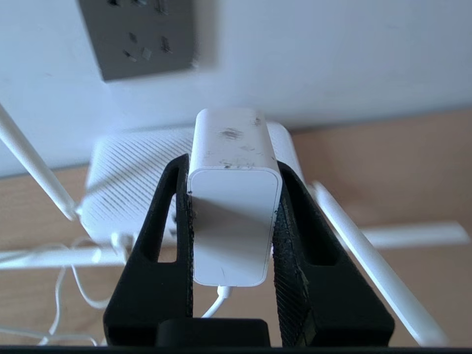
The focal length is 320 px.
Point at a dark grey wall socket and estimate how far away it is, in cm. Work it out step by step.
Pixel: (140, 30)
Edge pixels: (91, 40), (194, 34)
Apparent size = sqrt((194 - 91)^2 + (40 - 34)^2) = 103 px
True size: about 8.2 cm
Depth = focal length * true size / apparent size = 320 * 8.2 / 103 = 25.5 cm
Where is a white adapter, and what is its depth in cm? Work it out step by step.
Pixel: (234, 177)
Edge pixels: (191, 197), (279, 197)
Apparent size = 279 - 191 = 88 px
True size: about 2.8 cm
Depth = focal length * true size / apparent size = 320 * 2.8 / 88 = 10.2 cm
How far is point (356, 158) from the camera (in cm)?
35.9
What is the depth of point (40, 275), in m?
0.303
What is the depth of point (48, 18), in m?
0.238
